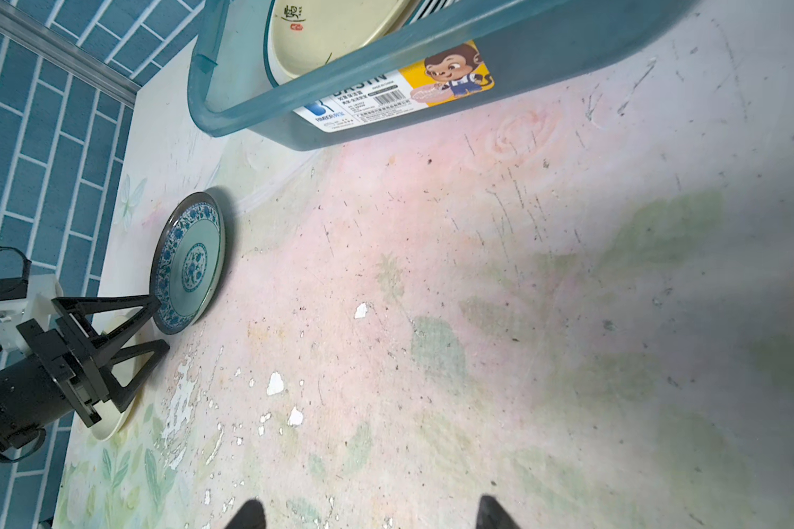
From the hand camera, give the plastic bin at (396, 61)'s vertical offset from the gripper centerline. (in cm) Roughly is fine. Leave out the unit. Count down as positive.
-11
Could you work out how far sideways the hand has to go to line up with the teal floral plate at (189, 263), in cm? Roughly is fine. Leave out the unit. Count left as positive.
+20
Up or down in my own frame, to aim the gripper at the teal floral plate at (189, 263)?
down
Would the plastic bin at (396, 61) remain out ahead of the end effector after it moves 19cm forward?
No.
